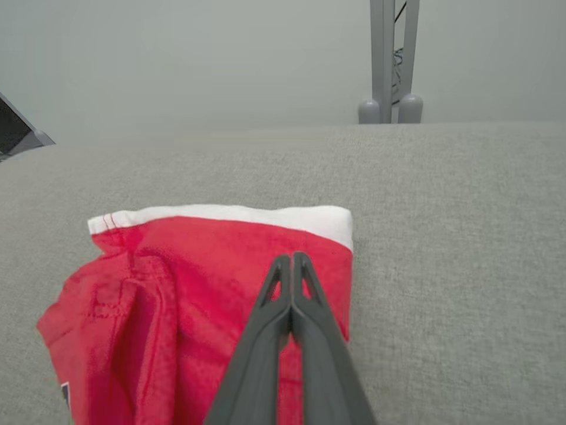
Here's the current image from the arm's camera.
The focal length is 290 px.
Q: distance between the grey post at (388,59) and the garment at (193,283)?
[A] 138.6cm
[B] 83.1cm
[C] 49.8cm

C

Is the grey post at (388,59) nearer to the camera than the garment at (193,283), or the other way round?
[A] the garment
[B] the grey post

A

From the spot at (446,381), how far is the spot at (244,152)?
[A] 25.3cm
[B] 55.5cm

A

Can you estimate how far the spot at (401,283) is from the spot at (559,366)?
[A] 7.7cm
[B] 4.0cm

A

